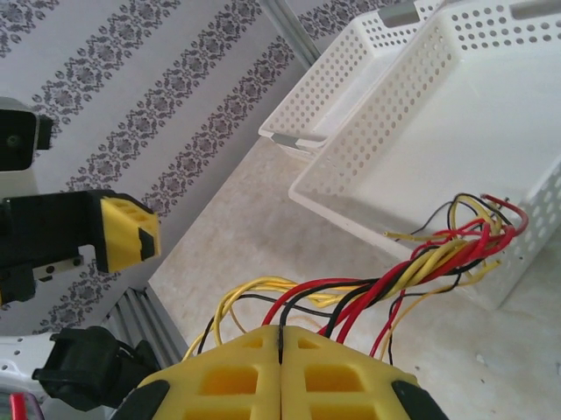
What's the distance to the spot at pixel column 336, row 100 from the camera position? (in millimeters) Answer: 667 millimeters
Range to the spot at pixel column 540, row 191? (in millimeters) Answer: 238 millimeters
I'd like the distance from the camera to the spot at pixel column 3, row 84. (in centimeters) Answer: 59.4 centimeters
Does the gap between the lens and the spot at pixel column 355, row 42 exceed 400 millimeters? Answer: yep
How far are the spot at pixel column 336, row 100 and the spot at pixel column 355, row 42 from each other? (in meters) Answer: 0.114 meters
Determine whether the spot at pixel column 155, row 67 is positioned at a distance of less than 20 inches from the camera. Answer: nope
